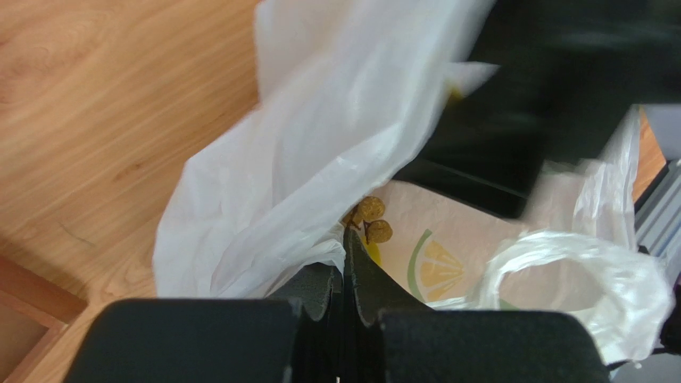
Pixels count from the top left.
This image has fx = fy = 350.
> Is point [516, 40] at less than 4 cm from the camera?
no
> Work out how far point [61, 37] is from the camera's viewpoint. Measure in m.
0.263 m
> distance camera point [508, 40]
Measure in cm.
11.0 cm
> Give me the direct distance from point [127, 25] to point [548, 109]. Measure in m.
0.316 m
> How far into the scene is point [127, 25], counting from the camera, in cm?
28.0 cm
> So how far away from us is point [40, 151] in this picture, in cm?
25.9 cm
